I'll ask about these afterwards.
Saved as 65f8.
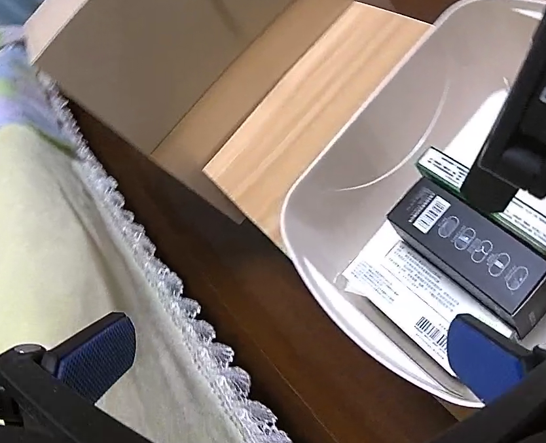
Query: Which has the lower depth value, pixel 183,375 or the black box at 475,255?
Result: black box at 475,255
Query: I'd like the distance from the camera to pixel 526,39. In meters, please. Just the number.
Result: 0.367
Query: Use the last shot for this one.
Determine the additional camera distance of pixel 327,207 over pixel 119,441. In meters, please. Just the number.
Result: 0.338
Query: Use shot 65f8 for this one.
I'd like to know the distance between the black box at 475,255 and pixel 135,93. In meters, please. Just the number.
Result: 0.417
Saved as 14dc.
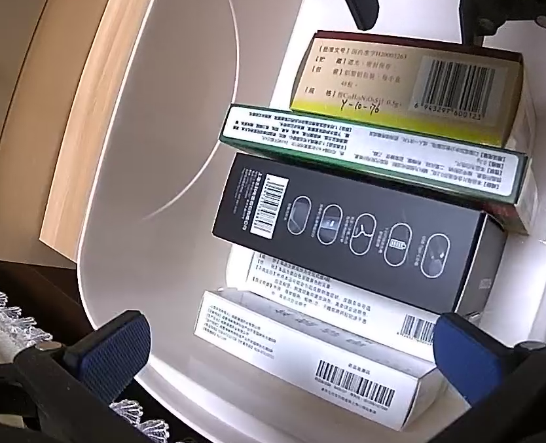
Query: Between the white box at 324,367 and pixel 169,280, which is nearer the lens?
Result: white box at 324,367
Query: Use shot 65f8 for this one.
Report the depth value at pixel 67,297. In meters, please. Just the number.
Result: 0.422
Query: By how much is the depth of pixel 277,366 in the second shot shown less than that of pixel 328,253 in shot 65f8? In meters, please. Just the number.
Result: 0.173
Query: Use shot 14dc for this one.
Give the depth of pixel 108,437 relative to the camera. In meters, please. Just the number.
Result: 0.068
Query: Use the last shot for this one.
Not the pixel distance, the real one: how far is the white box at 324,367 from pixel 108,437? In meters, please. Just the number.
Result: 0.150
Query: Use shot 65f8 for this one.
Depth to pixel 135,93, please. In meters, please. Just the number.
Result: 0.549
